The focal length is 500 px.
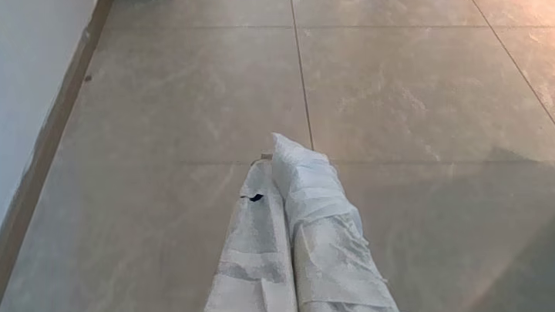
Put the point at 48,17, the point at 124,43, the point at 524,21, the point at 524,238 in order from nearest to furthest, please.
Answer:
the point at 524,238, the point at 48,17, the point at 124,43, the point at 524,21

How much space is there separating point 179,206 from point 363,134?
1.591 feet

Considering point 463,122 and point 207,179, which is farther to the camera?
point 463,122

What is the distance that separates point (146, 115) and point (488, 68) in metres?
0.95

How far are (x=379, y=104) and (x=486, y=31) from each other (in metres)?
0.54

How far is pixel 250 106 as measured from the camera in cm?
129.3

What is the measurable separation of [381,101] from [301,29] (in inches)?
16.14

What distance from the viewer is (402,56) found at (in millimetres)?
1501

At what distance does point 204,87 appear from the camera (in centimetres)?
134.7

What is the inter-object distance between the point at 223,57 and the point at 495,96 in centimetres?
74.0

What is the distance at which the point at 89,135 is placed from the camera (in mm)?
1183

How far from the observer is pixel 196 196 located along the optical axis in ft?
3.47

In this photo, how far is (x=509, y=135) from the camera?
125.6 centimetres

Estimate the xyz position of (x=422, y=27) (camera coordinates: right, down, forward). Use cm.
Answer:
(44.5, -39.6, 162.7)

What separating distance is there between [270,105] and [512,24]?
0.89 m

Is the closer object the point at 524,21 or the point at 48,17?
the point at 48,17

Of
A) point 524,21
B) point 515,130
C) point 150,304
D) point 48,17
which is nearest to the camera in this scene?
point 150,304

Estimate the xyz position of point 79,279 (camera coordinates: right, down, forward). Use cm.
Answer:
(-37.1, 22.9, 88.7)

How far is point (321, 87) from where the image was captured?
4.491 ft

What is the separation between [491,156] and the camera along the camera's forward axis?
1.20 metres

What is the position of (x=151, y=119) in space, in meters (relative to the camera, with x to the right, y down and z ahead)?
(-0.317, -0.090, 1.238)

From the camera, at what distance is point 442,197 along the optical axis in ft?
3.58

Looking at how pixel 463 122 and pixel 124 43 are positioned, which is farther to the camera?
pixel 124 43
